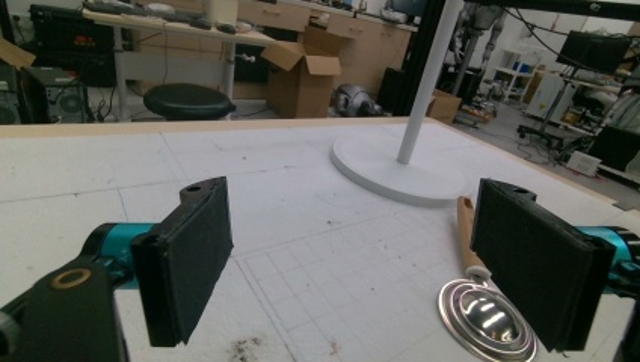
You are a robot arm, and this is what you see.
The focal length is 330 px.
Question: Which one is deeper in the image, the spot at pixel column 129, row 42 or the spot at pixel column 296, row 94?
Answer: The spot at pixel column 296, row 94.

Question: Give the pixel coordinates of a stand.
Answer: column 400, row 171

